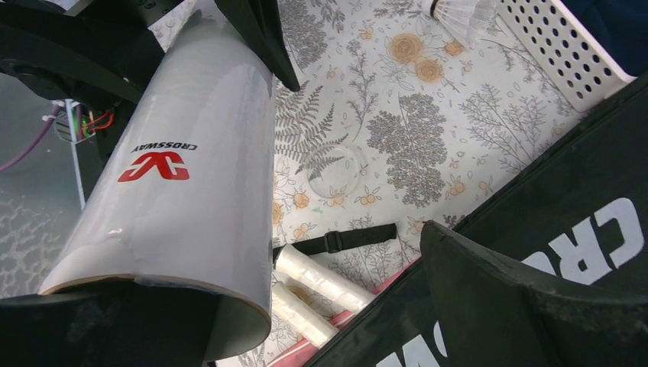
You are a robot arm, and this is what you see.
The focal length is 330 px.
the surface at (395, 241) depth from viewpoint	35.9 centimeters.
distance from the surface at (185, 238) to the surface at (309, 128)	33.0 centimeters.
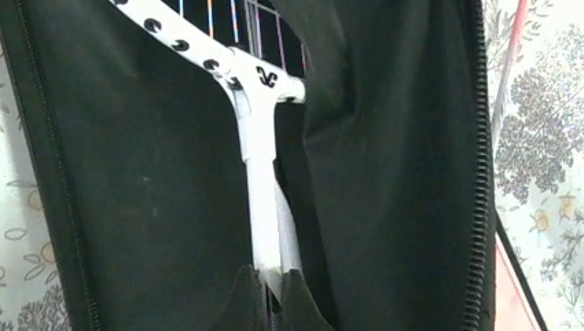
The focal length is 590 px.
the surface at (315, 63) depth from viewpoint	18.3 centimeters.
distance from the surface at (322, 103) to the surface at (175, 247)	11.4 centimeters.
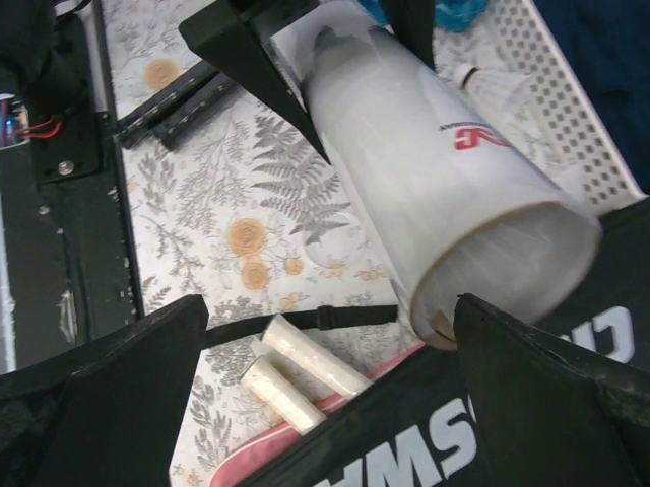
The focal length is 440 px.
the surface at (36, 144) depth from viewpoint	46.8 centimeters.
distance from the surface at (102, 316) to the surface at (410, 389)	30.6 centimeters.
